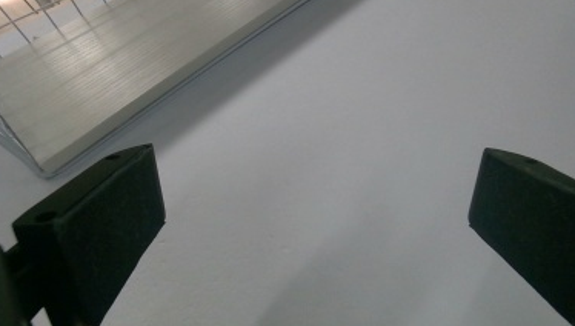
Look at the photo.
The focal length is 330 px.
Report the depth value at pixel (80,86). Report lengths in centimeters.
24.6cm
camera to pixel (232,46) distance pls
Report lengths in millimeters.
267mm
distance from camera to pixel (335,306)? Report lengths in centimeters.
14.8cm
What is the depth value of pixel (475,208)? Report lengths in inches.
3.6in
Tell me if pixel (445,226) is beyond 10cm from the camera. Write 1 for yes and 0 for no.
1
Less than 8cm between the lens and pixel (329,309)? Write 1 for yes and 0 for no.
0
